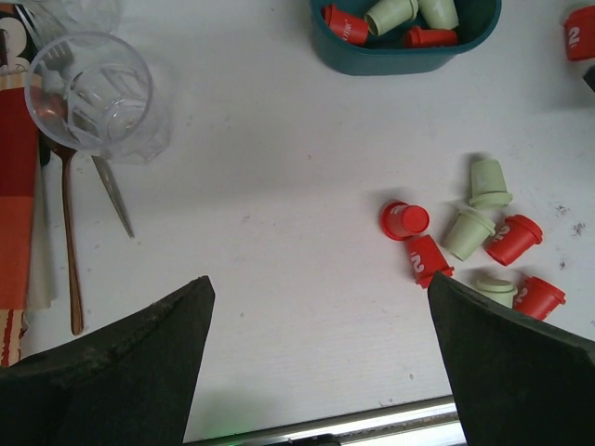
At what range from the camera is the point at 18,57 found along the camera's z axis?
0.318 meters

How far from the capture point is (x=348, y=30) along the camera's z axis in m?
0.331

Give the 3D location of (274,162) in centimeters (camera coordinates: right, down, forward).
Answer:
(-2.2, -5.9, 34.7)

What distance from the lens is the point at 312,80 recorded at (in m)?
0.355

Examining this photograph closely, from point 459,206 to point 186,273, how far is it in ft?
0.891

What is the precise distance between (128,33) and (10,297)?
0.257 meters

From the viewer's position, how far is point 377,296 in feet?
1.140

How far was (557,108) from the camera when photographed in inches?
14.82

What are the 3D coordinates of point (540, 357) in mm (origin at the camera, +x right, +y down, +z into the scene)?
(49, 27, 73)

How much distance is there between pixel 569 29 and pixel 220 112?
1.210 ft

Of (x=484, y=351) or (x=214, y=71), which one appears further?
(x=214, y=71)

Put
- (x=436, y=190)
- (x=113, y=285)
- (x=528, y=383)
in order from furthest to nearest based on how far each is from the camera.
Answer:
(x=436, y=190), (x=113, y=285), (x=528, y=383)

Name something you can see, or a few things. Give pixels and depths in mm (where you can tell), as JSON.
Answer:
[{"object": "clear drinking glass", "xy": [93, 88]}, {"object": "white tabletop", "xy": [260, 186], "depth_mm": 345}, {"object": "long spoon", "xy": [67, 242], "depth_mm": 325}, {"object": "red striped cloth", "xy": [14, 186], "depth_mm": 301}]

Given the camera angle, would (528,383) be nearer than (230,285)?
Yes

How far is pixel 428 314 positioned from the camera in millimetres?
350

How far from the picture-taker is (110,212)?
33.2 cm

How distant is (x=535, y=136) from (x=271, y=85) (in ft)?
0.902

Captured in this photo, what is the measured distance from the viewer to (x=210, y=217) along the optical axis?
0.339m
